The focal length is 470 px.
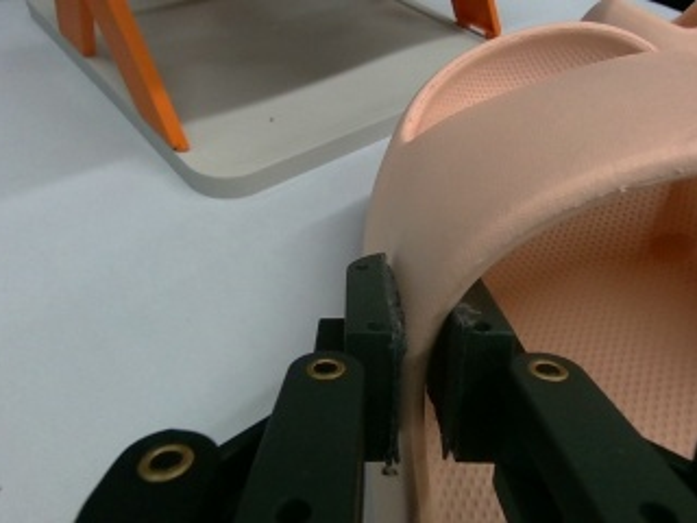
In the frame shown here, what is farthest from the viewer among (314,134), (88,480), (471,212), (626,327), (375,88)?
(375,88)

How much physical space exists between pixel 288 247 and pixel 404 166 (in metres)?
0.080

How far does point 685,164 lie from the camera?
0.070m

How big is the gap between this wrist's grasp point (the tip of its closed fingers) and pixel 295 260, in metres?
0.088

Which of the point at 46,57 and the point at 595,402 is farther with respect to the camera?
the point at 46,57

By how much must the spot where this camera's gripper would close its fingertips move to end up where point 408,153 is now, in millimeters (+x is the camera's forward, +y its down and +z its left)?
(21, -38, -3)

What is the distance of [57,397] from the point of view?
0.489ft

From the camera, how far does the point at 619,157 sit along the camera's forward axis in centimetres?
7.3

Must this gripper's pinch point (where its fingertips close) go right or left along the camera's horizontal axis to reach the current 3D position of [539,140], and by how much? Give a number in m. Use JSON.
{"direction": "right", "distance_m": 0.021}

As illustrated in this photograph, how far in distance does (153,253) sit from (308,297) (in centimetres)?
6.5

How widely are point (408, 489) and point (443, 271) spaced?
4.2 cm

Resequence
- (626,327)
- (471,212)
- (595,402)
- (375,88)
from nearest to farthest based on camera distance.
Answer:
1. (595,402)
2. (471,212)
3. (626,327)
4. (375,88)

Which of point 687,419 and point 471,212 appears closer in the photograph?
point 471,212

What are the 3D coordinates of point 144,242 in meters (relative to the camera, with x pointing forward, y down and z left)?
(0.195, -0.008, 0.082)

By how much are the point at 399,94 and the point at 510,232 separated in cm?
21.6

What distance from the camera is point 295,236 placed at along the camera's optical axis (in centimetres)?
20.3

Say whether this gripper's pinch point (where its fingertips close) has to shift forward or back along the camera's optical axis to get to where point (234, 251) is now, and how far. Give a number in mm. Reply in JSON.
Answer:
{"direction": "forward", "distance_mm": 82}

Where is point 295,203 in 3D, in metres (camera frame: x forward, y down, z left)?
(0.217, -0.026, 0.024)

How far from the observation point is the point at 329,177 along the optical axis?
0.757 ft

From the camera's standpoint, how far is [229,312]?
0.572 feet

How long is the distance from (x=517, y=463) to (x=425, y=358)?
0.076 feet

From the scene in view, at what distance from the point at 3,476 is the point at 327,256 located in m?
0.124

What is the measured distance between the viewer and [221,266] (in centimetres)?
18.9

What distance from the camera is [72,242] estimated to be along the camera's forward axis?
0.630 feet

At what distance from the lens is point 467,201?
8.6 cm

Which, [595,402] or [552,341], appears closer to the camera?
[595,402]

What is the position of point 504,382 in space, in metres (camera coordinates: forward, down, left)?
(0.073, 0.019, -0.024)
